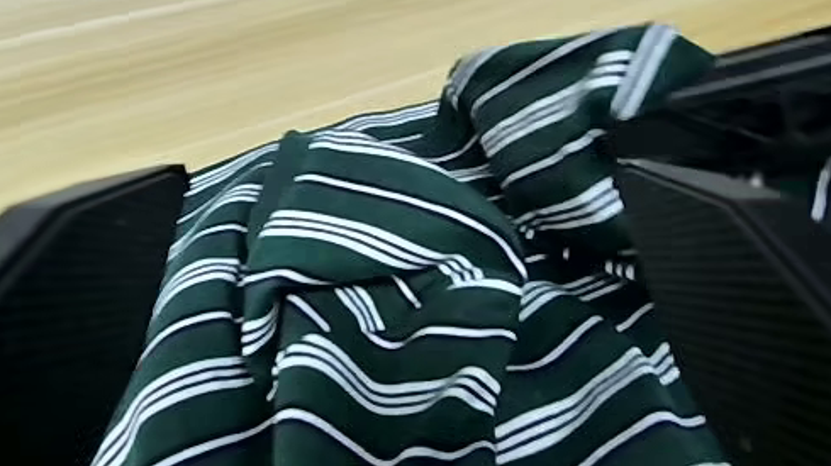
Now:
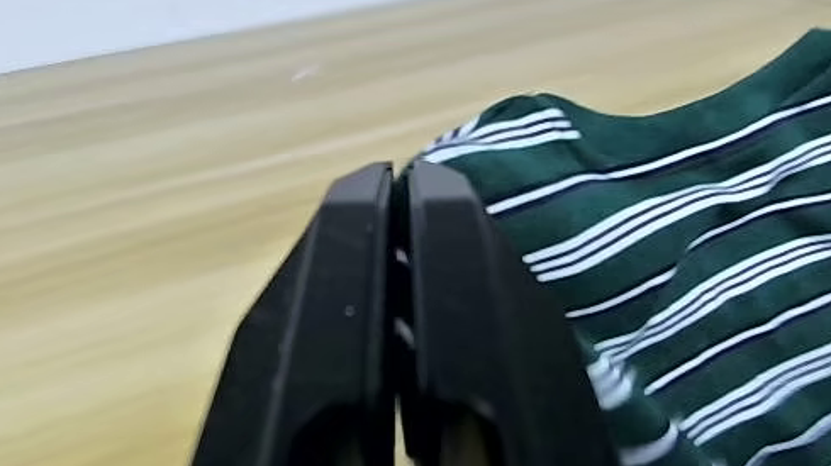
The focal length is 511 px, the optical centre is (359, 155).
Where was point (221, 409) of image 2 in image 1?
on the gripper
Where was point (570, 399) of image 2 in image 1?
on the gripper
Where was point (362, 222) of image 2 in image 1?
on the gripper
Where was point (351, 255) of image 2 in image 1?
on the gripper
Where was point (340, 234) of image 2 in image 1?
on the gripper
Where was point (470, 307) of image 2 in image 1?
on the gripper
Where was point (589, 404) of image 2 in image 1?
on the gripper
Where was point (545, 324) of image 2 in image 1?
on the gripper
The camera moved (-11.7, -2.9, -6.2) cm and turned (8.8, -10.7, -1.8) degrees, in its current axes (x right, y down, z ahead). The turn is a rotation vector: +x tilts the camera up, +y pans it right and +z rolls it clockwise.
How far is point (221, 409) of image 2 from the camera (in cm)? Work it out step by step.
Match in image 1: it moves with the camera, so can't triangulate
Depth ≈ 5.5 cm
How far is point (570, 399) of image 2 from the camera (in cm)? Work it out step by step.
Match in image 1: it moves with the camera, so can't triangulate
Depth ≈ 5.3 cm
